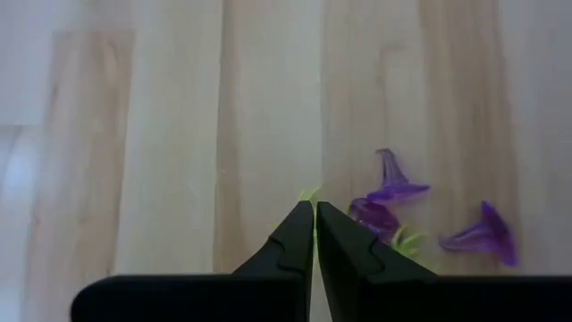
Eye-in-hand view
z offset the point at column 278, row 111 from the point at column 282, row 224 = 4.4 cm
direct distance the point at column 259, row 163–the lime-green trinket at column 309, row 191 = 2.5 cm
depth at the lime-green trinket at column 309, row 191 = 12.2 cm
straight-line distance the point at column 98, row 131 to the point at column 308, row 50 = 10.4 cm
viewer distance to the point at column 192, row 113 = 13.1 cm
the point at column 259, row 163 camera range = 12.5 cm
